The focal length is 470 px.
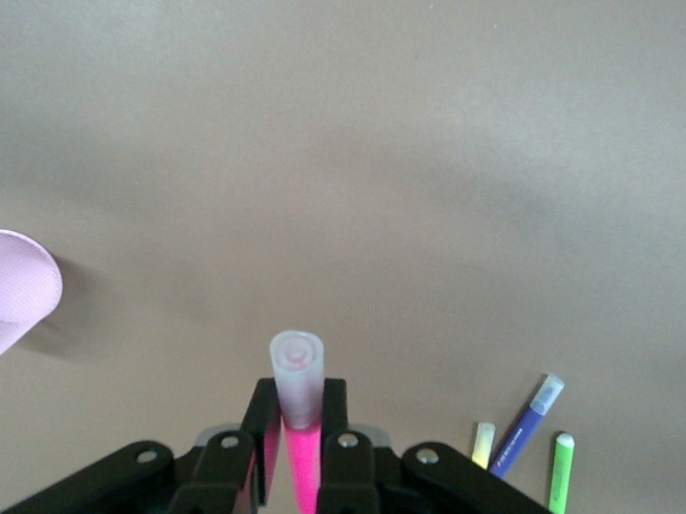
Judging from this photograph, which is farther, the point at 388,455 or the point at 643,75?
the point at 643,75

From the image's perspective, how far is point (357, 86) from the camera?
0.332 metres

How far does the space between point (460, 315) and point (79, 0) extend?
367 mm

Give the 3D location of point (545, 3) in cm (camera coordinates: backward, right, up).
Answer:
(-32.1, 13.9, 17.5)

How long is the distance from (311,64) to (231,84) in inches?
2.28

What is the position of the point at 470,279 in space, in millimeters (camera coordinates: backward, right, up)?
(-393, 105, -19)

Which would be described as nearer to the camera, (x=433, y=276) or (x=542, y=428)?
(x=433, y=276)

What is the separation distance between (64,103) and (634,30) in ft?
1.333

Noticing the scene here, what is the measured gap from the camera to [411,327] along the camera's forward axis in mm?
406

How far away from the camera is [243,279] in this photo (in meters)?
0.380

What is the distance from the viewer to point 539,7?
32.1 centimetres

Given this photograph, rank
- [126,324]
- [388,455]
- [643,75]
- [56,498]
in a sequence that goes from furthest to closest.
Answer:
[126,324] → [643,75] → [388,455] → [56,498]

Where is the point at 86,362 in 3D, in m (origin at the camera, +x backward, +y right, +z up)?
(-0.397, -0.221, -0.091)

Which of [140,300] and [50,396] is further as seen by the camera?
[50,396]

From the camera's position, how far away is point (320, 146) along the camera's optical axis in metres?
0.346

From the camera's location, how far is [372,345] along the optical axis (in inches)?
16.12

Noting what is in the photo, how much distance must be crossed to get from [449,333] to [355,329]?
0.270 feet

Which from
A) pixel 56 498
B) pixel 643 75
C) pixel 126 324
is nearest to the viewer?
pixel 56 498

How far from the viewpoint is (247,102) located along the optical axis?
1.087 feet

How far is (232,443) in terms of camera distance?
117 millimetres

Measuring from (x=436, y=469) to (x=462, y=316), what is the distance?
1.016ft

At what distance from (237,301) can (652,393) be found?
1.293 feet

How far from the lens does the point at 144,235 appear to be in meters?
0.361
